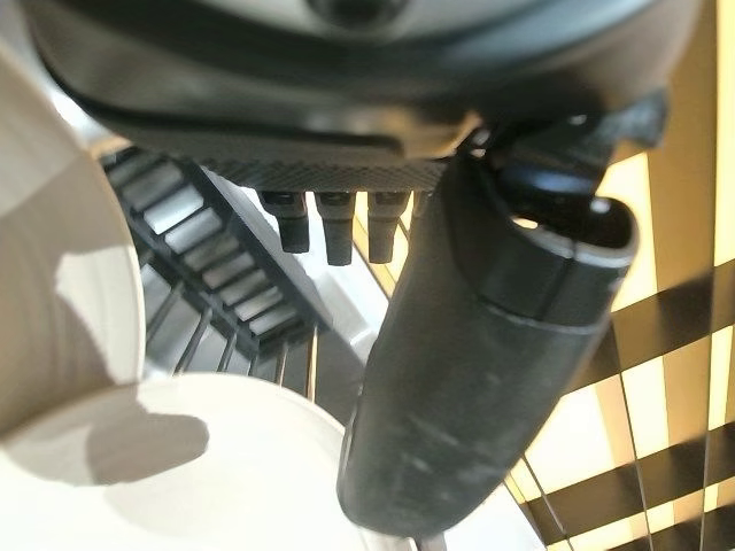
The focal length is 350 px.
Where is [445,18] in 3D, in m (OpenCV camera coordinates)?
(0.007, -0.032, 0.040)

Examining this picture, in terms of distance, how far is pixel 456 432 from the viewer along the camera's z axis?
78mm

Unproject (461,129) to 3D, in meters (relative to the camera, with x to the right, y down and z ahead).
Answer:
(0.012, -0.025, 0.054)

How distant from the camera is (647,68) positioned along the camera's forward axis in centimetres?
4.6

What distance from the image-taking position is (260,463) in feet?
0.626

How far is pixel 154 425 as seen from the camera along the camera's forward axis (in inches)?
6.49

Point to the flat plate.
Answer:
[206, 475]

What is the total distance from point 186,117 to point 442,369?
62 mm

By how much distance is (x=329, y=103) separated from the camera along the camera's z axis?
48 mm

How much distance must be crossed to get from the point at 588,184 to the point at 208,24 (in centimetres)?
5.4

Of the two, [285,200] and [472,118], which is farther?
[285,200]

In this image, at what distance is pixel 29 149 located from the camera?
0.137 meters

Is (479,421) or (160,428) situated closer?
(479,421)

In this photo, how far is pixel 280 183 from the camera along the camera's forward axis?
0.092 m

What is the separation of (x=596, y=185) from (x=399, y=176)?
0.046 m

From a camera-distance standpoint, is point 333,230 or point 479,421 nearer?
point 479,421

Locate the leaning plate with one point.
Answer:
(57, 287)

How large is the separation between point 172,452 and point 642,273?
770 mm

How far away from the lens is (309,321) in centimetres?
31.5
